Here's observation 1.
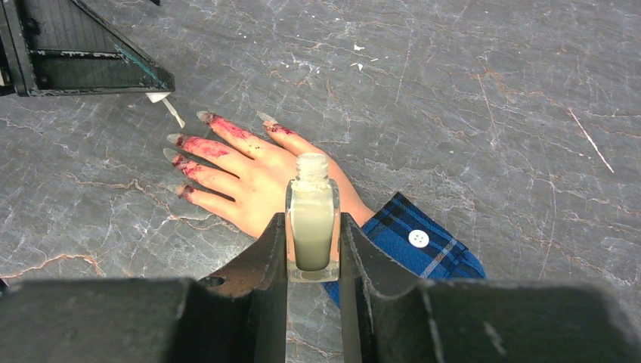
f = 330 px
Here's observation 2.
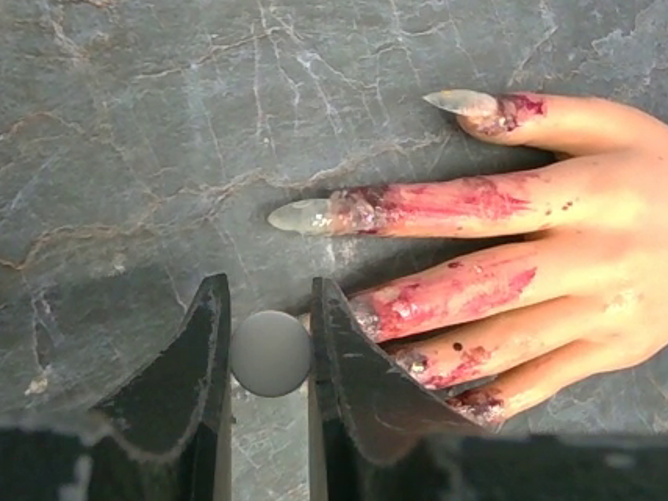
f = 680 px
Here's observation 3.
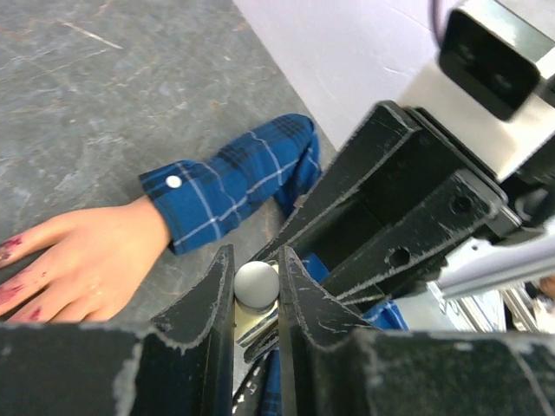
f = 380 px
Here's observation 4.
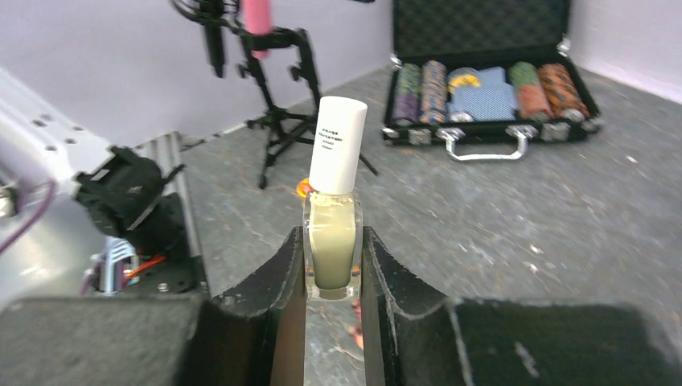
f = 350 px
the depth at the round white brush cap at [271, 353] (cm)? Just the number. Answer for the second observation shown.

12.1

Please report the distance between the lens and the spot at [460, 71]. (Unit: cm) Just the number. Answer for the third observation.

15.8

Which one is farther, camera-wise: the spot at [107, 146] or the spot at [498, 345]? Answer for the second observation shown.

spot at [498, 345]

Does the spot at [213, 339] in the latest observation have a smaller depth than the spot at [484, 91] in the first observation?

yes

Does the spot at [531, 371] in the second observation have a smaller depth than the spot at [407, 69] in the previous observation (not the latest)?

yes

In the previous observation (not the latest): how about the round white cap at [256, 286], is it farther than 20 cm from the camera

no

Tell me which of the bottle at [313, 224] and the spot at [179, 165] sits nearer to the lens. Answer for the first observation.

bottle at [313, 224]

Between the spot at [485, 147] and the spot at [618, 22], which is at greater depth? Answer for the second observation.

spot at [618, 22]

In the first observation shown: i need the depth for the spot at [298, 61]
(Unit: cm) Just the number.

32.6

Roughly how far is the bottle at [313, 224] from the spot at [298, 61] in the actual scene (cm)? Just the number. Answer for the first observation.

24.4

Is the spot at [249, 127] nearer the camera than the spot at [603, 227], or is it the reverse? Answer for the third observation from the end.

spot at [249, 127]

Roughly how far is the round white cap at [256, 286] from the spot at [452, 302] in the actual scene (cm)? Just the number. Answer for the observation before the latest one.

86.6

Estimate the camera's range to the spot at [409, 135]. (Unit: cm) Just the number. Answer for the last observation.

52.2

